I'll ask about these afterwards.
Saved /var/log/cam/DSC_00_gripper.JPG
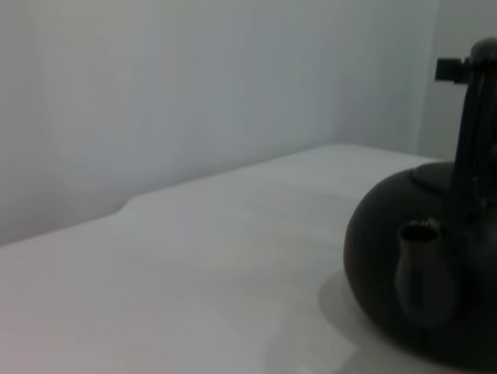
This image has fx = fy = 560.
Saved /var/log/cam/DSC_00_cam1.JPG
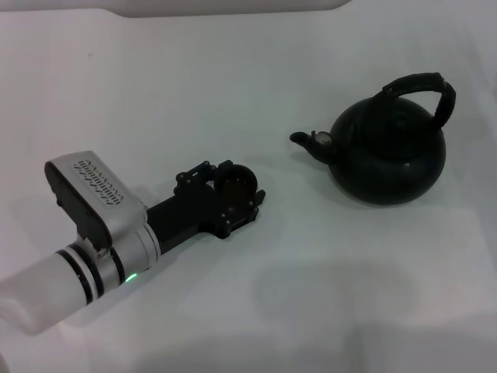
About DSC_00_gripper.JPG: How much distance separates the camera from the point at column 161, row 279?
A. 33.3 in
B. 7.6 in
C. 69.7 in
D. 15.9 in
D. 15.9 in
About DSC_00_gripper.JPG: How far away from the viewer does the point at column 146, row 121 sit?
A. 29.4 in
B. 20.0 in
B. 20.0 in
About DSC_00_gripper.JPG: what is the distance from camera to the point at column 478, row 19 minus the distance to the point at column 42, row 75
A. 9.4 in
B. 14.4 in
B. 14.4 in
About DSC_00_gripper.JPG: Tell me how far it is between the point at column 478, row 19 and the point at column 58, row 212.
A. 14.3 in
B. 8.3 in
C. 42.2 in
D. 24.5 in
D. 24.5 in
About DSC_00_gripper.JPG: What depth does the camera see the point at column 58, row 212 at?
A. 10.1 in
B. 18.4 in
B. 18.4 in
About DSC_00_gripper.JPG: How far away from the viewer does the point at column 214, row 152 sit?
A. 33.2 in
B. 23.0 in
B. 23.0 in
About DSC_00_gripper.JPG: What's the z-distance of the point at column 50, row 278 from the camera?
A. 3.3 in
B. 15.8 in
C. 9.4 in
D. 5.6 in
B. 15.8 in
